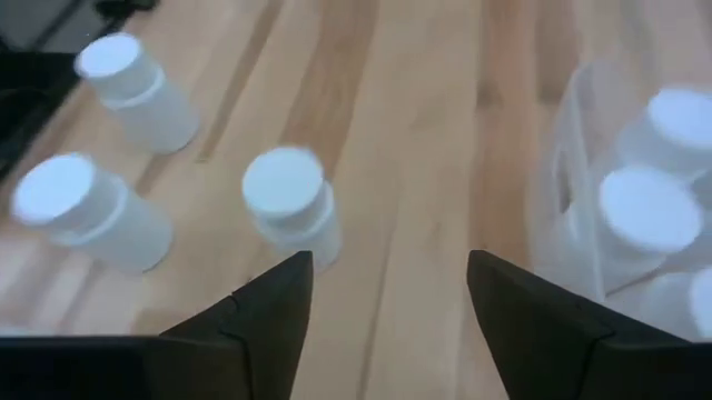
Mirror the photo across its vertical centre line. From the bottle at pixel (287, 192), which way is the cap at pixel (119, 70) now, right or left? Right
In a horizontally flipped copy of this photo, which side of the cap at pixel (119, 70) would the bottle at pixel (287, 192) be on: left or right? Left
